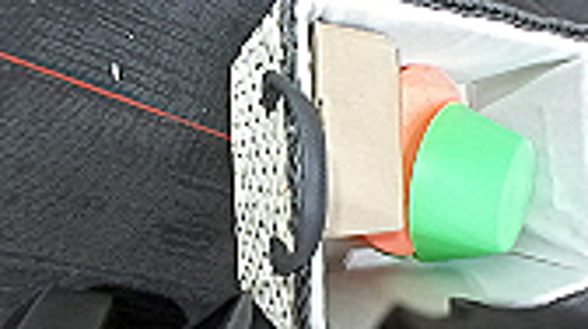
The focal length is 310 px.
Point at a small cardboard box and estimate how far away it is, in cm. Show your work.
Pixel: (355, 61)
Edges: (353, 31), (366, 233)
Size in pixels = √((366 - 353)² + (233 - 31)²) = 202 px
Real size ≈ 16.7 cm
Distance from the camera = focal length · real size / size in pixels = 310 · 16.7 / 202 = 25.6 cm
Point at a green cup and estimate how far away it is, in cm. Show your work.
Pixel: (474, 166)
Edges: (451, 257), (489, 122)
Size in pixels = √((489 - 451)² + (257 - 122)²) = 140 px
Real size ≈ 15.8 cm
Distance from the camera = focal length · real size / size in pixels = 310 · 15.8 / 140 = 35.0 cm
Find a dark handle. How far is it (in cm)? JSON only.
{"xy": [288, 260], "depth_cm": 21.3}
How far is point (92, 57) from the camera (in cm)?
31.8
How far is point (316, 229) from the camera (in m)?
0.181
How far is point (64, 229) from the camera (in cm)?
30.5
